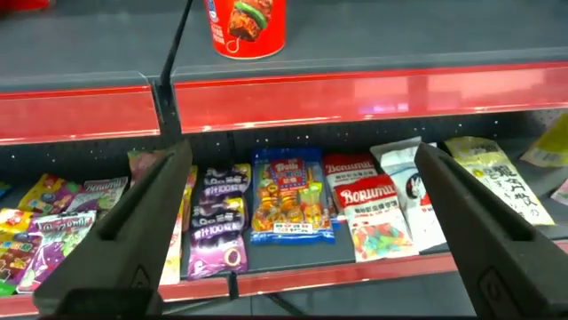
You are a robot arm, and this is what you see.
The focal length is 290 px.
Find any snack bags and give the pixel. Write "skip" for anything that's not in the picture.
(x=287, y=196)
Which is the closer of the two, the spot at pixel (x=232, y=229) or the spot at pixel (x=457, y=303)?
the spot at pixel (x=232, y=229)
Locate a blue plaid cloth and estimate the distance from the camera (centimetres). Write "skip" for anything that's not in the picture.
skip
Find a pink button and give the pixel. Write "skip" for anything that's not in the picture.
skip
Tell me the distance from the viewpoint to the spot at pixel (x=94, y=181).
67.5 cm
